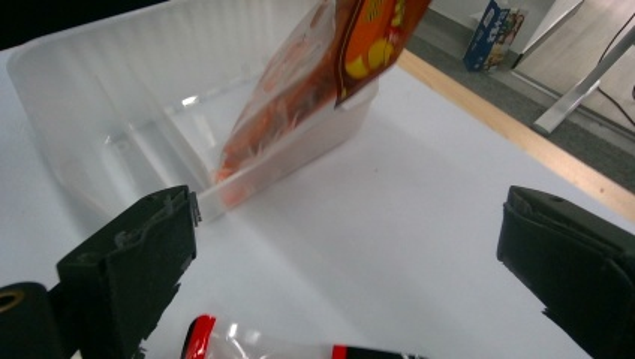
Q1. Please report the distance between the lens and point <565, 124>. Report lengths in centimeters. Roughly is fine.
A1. About 128 centimetres from the camera.

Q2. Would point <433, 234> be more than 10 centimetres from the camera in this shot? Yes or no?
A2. Yes

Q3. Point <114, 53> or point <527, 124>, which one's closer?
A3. Point <114, 53>.

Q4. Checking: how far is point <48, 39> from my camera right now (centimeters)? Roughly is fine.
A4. The depth is 22 centimetres.

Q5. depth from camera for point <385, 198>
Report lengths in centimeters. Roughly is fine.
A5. 27 centimetres.

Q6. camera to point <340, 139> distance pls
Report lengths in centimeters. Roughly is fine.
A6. Close to 29 centimetres.

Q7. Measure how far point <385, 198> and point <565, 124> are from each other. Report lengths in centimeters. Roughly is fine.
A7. That's roughly 138 centimetres.

